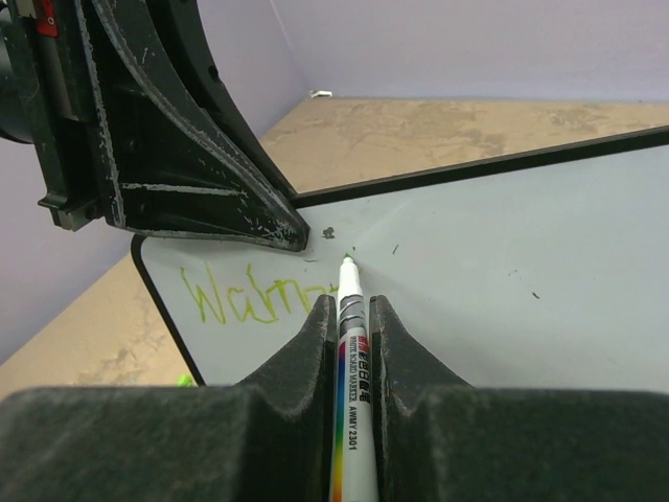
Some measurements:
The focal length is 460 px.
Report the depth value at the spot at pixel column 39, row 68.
That's 16.3 cm.
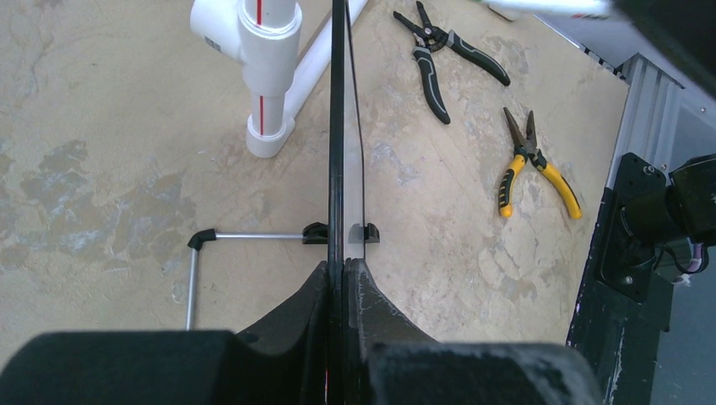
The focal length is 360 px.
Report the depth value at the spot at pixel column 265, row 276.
That's 32.7 cm.
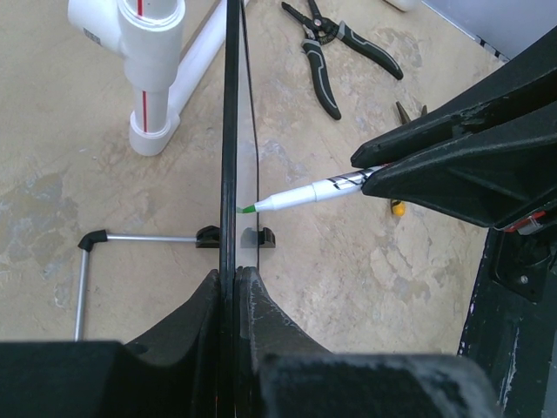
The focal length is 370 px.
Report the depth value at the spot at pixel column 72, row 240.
That's 30.4 cm.
